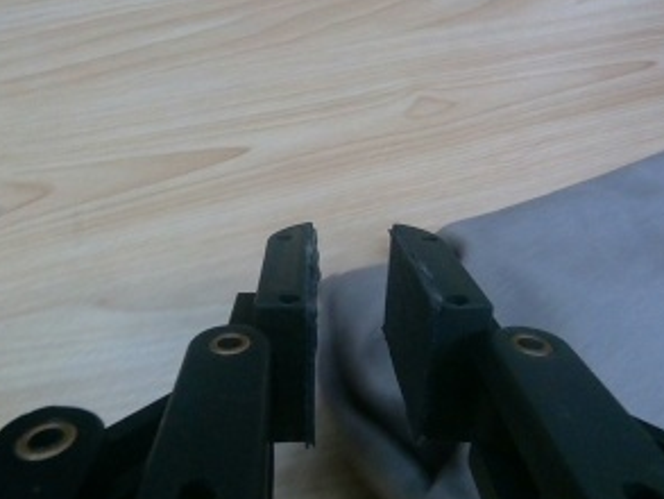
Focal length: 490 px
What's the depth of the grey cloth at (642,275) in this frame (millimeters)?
161 mm
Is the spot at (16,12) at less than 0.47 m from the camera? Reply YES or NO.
YES
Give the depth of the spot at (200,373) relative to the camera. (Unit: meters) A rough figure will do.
0.07 m
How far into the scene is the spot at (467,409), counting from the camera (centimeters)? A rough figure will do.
8 cm
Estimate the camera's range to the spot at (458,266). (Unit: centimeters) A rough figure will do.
9 cm
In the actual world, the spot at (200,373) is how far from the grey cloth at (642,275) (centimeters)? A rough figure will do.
15 cm
